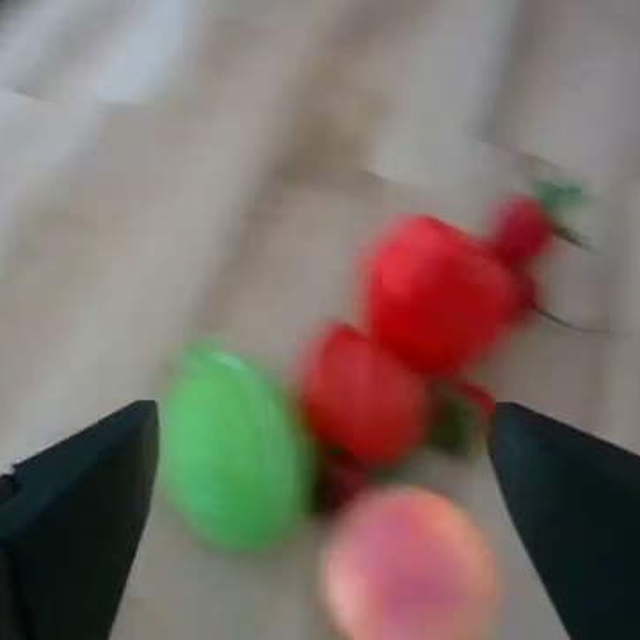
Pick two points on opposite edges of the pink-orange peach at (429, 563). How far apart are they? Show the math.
True size ~ 5.4 cm
Edges: (322, 563), (495, 563)
Size in the image = 495 - 322 = 173 px
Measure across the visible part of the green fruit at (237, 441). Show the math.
True size ~ 6.4 cm
Edges: (237, 356), (237, 548)
Size in the image = 548 - 356 = 192 px
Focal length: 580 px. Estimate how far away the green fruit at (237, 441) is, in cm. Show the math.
Distance = focal length * true size / size in the image = 580 * 6.4 / 192 = 19.3 cm
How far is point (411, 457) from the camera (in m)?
0.22
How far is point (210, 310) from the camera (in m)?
0.26
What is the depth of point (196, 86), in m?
0.33
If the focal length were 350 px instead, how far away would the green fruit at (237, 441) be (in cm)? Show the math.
Distance = focal length * true size / size in the image = 350 * 6.4 / 192 = 11.7 cm
